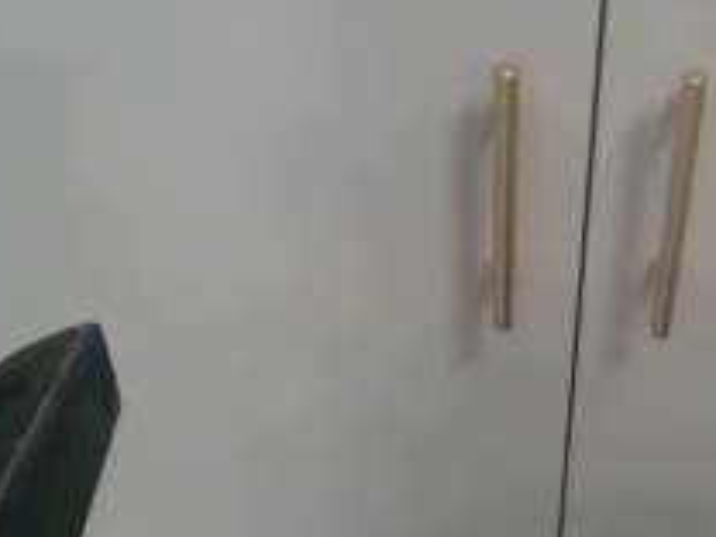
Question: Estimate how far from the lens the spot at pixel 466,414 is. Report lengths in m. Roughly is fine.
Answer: 0.64 m

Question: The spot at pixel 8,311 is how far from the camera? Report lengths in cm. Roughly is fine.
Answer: 63 cm

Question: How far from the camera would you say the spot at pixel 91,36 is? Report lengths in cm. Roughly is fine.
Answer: 51 cm

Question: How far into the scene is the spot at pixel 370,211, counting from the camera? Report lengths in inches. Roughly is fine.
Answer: 22 in

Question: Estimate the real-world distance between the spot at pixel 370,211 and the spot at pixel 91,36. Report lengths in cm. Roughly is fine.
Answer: 15 cm

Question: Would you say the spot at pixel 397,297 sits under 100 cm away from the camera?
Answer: Yep

